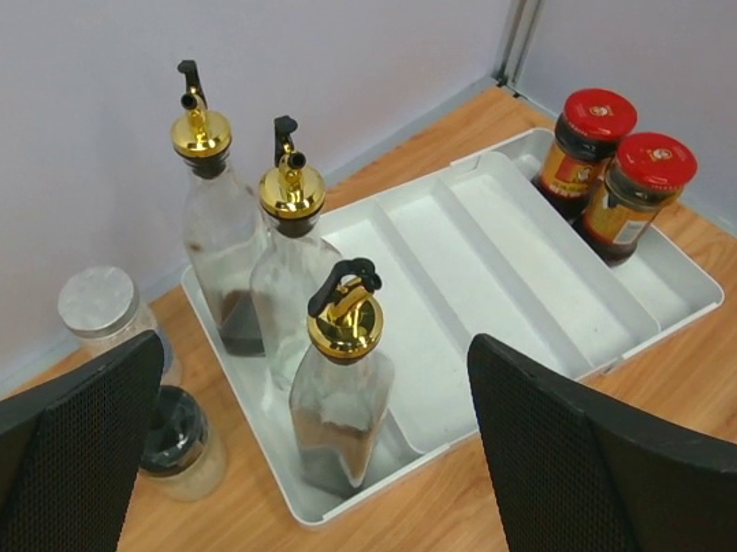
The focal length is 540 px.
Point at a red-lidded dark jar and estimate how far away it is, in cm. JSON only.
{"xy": [599, 118], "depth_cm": 49.4}
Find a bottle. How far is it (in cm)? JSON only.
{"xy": [224, 234], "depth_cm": 36.2}
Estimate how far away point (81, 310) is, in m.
0.381
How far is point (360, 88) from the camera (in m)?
0.596
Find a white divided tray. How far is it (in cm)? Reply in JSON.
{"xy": [468, 247], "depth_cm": 58.0}
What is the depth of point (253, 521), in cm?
44.1
